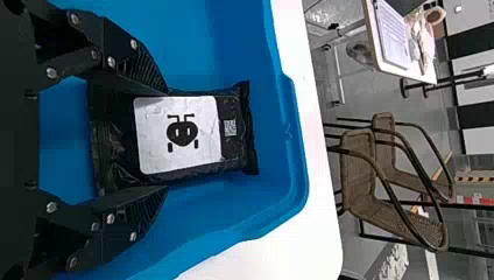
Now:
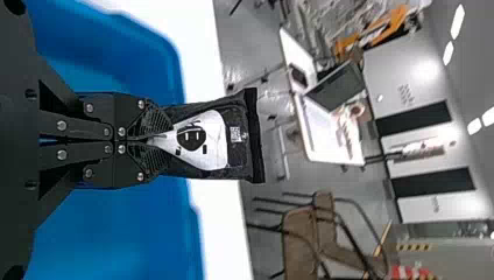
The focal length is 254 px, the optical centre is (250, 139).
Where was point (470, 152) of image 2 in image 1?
out of view
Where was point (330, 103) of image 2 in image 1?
[405, 4]
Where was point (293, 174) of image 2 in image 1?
[347, 99]
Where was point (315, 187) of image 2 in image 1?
[372, 112]
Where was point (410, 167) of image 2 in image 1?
[485, 93]
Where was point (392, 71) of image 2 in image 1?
out of view
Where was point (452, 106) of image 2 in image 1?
out of view
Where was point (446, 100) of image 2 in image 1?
out of view
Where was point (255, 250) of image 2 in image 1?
hidden
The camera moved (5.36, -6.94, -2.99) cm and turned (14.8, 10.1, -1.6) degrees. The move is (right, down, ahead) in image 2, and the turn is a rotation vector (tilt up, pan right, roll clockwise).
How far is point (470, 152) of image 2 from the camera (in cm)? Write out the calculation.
Match in image 1: out of view, so can't triangulate
Depth by eye ≈ 613.8 cm
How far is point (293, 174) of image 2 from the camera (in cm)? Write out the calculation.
Match in image 1: (347, 99)
Lens distortion: small
Corrected for the turn = (347, 99) rotated by (-14.8, -10.1, 1.6) degrees = (298, 167)
Shift in y = 167 - 174 = -7 px, too small to triangulate
Depth by eye ≈ 243.7 cm
